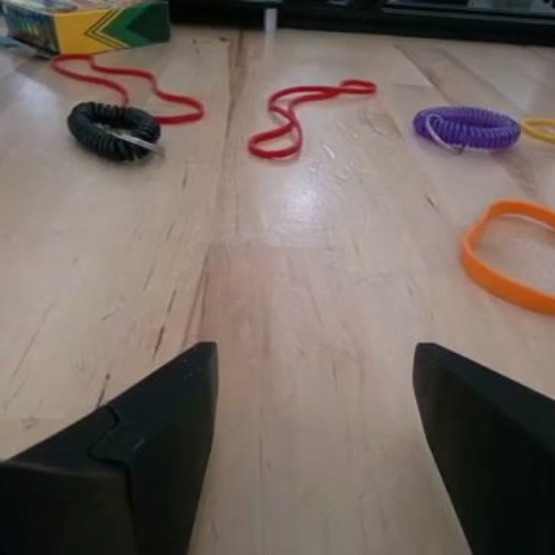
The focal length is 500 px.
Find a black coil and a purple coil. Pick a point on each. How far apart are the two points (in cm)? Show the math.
Black coil: at (96, 117), depth ≈ 24.0 cm
Purple coil: at (463, 128), depth ≈ 25.3 cm
Difference in the image plane ≈ 18.2 cm
Depth difference = 25.3 − 24.0 = 1.3 cm
Total distance = √(difference in the image plane² + depth difference²) = √(18.2² + 1.3²) = 18.2 cm
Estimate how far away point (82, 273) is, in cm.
15.2
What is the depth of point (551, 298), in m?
0.150
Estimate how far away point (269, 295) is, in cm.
15.0
